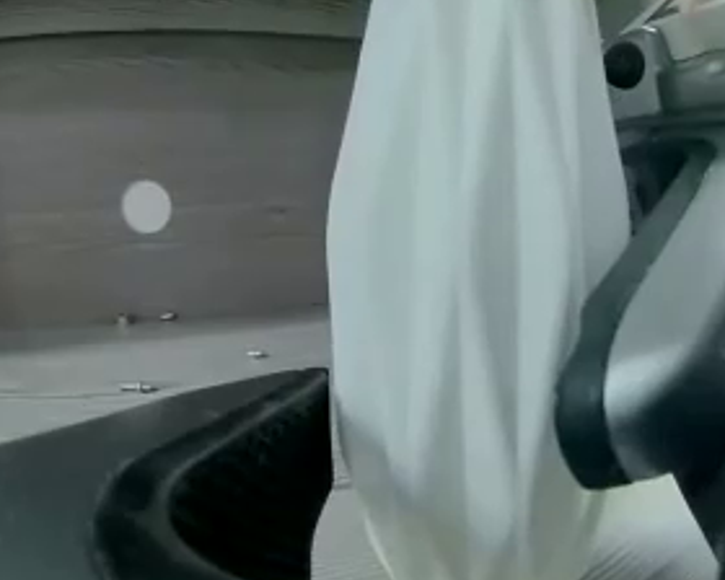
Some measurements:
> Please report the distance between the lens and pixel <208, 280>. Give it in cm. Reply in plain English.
Close to 38.4 centimeters.
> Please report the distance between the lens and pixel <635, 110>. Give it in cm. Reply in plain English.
Close to 9.9 centimeters.
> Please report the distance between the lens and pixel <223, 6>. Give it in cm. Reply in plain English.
Close to 29.2 centimeters.
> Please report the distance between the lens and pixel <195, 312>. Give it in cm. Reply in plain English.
Close to 39.3 centimeters.
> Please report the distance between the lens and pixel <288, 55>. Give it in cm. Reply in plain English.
Close to 32.2 centimeters.
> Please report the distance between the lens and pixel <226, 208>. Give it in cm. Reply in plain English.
Close to 36.6 centimeters.
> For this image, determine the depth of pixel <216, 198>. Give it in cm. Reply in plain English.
I'd say 36.1 centimeters.
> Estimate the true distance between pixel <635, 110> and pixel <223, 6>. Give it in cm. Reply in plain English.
I'd say 34.1 centimeters.
